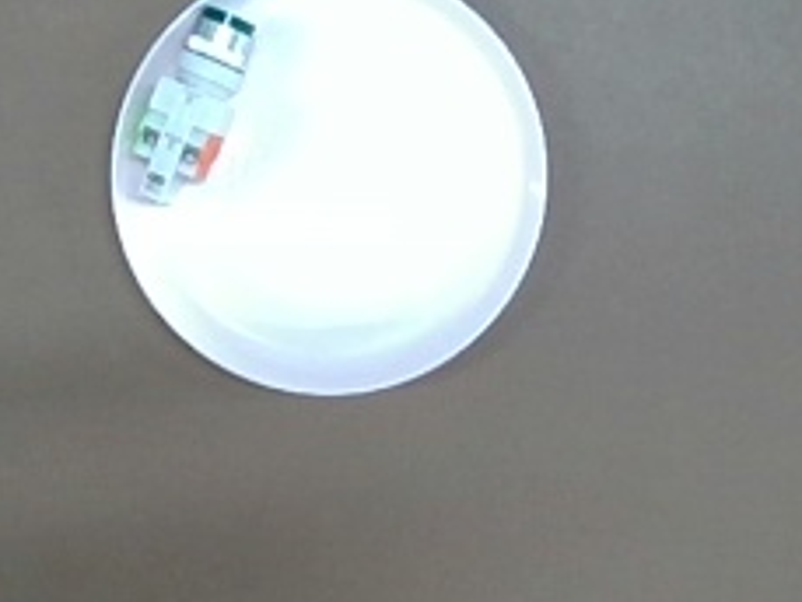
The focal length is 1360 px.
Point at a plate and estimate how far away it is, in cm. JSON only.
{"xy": [369, 229], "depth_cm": 59.2}
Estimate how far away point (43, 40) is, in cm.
58.8
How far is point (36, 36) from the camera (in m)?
0.59
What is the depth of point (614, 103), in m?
0.58
